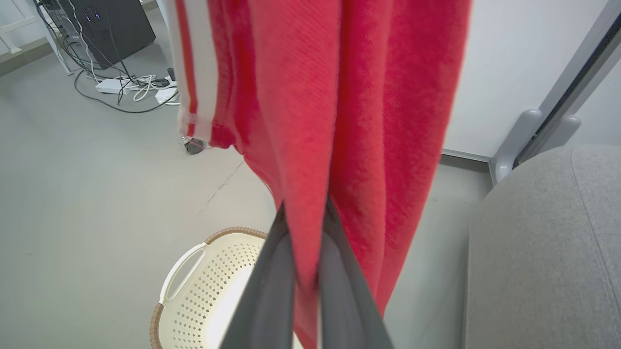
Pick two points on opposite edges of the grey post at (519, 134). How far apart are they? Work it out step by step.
Actual size ~ 19.9 cm
Edges: (491, 179), (537, 108)
Size in the image = sqrt((537 - 491)**2 + (179 - 108)**2) = 85 px
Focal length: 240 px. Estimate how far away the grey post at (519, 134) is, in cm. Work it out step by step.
Distance = focal length * actual size / size in the image = 240 * 19.9 / 85 = 56.2 cm
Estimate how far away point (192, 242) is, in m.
0.616
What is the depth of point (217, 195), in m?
0.717
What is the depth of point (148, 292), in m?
0.538
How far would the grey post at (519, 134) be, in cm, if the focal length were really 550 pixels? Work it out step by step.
Distance = focal length * actual size / size in the image = 550 * 19.9 / 85 = 128.8 cm
